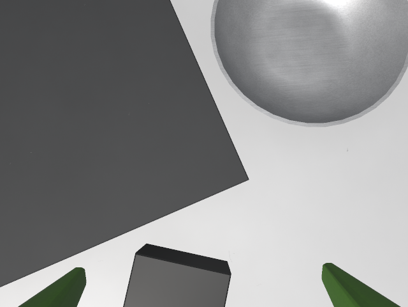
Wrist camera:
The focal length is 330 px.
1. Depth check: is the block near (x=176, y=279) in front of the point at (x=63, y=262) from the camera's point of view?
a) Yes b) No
a
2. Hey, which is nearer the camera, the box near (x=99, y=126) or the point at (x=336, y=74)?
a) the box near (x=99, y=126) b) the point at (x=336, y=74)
a
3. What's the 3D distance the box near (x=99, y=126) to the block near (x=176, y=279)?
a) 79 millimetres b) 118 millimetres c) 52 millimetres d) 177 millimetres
b
